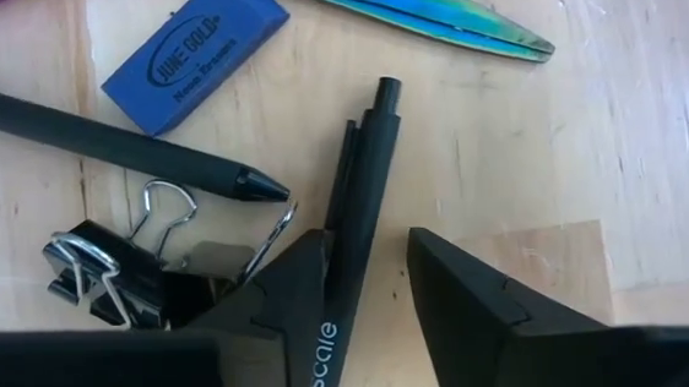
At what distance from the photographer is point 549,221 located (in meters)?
0.090

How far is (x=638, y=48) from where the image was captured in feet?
0.287

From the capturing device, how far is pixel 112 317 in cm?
8.1

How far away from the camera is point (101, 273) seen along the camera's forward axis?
0.255 feet

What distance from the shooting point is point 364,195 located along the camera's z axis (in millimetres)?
82

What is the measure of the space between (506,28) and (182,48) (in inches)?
2.77

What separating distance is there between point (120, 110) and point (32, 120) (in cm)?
1.7

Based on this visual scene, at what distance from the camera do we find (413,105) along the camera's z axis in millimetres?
87

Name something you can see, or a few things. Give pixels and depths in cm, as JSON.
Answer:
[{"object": "black pen", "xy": [357, 210], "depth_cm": 8.2}, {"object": "binder clips", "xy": [112, 271], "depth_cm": 7.7}]

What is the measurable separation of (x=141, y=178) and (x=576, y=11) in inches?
4.01

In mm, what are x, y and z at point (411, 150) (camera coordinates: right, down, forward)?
(14, -10, 87)

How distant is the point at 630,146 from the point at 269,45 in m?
0.083

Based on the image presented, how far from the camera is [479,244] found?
0.296 ft

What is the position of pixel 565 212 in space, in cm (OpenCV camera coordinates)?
(4.9, 0.4, 9.0)

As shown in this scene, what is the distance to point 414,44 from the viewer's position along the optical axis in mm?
87
